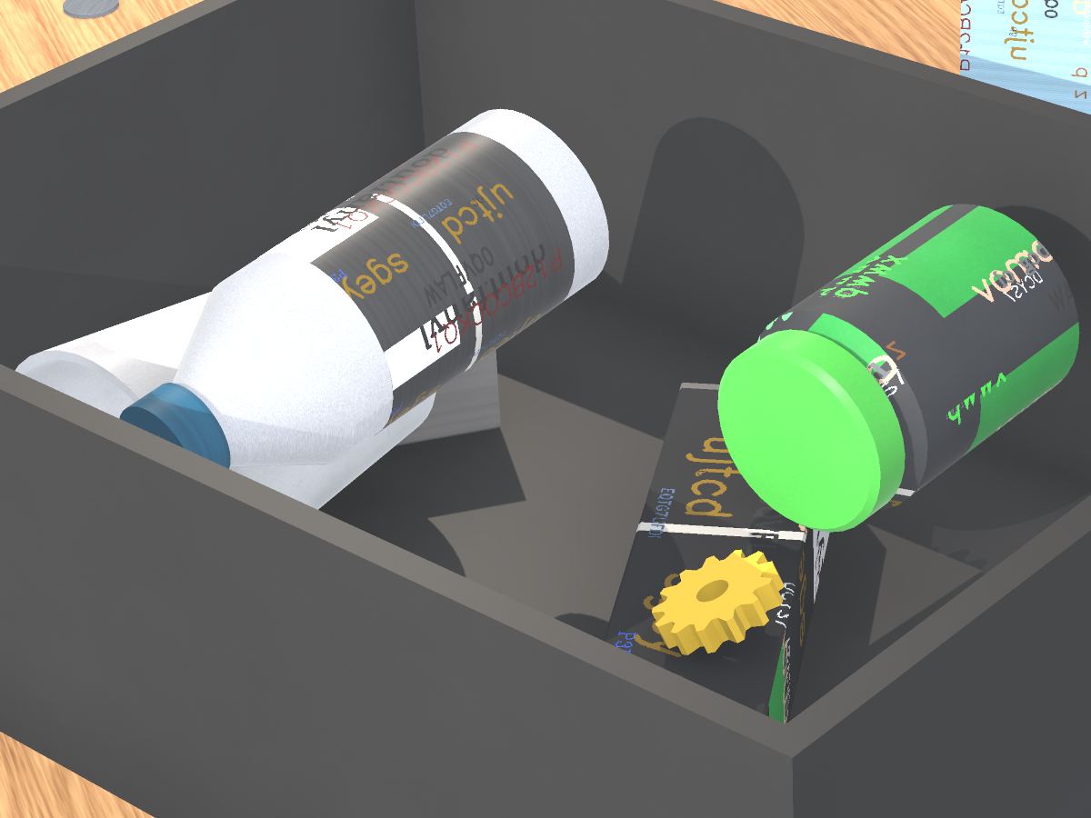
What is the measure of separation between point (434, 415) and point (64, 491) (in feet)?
0.692

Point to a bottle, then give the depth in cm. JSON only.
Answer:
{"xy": [385, 299], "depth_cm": 92.0}

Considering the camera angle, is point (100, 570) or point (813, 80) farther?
point (813, 80)

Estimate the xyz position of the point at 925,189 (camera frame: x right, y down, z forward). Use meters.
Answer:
(0.116, -0.067, 1.028)

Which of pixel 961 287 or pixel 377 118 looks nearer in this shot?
pixel 961 287

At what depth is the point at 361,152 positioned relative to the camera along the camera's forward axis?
3.788ft

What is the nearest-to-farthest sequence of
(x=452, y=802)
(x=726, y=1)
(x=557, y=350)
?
(x=452, y=802)
(x=557, y=350)
(x=726, y=1)

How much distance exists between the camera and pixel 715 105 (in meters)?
1.074

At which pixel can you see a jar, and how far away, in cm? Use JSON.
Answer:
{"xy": [898, 367], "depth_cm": 92.3}

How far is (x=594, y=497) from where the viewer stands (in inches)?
40.82

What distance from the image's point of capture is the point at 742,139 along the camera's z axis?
1072 mm

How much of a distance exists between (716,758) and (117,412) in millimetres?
332

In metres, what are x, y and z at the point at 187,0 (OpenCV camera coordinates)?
(-0.147, -0.168, 1.389)

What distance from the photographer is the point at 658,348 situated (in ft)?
3.657

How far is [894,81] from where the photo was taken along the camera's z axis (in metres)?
1.019

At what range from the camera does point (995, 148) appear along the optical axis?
1003 millimetres

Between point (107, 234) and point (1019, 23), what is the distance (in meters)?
0.297

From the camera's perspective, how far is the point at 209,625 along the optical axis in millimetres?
855

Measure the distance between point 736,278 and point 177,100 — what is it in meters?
0.190
